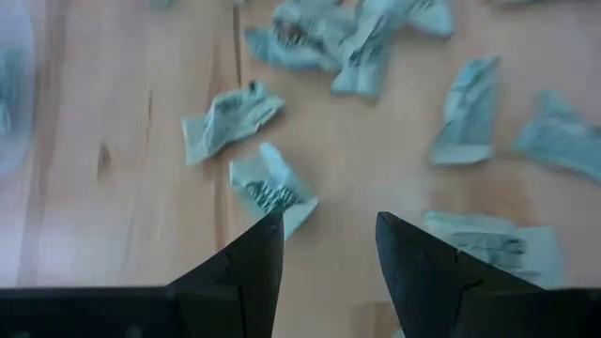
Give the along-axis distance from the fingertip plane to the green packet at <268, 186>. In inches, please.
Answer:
Around 1.5 in
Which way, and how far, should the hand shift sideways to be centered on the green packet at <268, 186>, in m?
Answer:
Left 0.027 m
